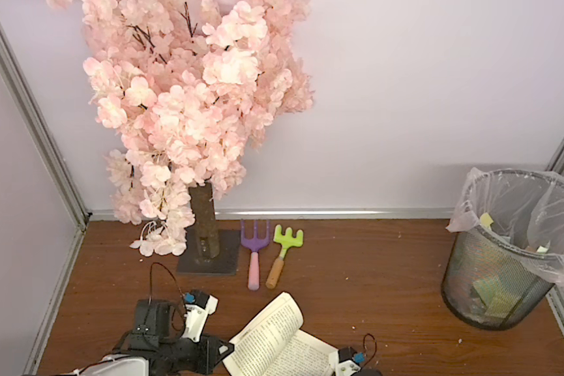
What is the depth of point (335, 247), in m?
1.182
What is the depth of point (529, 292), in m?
0.895
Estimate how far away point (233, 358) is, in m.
0.920
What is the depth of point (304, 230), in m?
1.179
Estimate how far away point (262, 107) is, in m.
0.837
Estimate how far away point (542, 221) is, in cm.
95.0
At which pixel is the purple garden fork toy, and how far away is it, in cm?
(254, 244), 116.9 cm
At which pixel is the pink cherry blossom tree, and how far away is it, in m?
(182, 82), 0.688 m
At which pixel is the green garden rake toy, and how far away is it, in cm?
(285, 240), 118.4 cm
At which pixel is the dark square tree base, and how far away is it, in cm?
(225, 261), 114.6 cm
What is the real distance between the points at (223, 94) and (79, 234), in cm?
76.3
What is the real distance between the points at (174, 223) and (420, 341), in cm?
57.4
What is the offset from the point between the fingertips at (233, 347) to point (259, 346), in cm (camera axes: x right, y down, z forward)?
5.2, -0.4, -0.8
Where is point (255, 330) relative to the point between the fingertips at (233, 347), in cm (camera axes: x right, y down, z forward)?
4.5, -3.2, 0.6
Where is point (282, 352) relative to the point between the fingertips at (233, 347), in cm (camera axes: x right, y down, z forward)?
9.8, 1.7, 3.8
